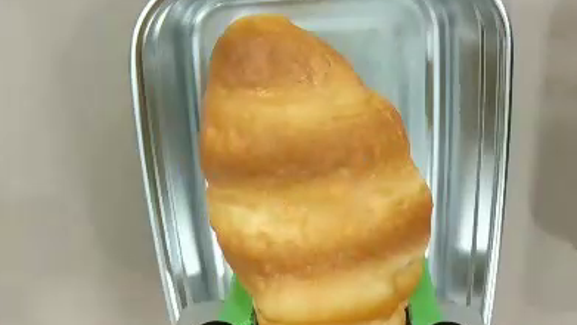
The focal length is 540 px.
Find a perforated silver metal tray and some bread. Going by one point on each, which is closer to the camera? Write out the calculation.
Perforated silver metal tray: pixel (421, 27), depth ≈ 22.3 cm
Bread: pixel (319, 200), depth ≈ 10.1 cm
Depths: 10.1 < 22.3
Answer: bread
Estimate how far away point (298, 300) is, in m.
0.102
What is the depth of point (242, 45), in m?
0.106
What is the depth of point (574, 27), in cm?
23.5
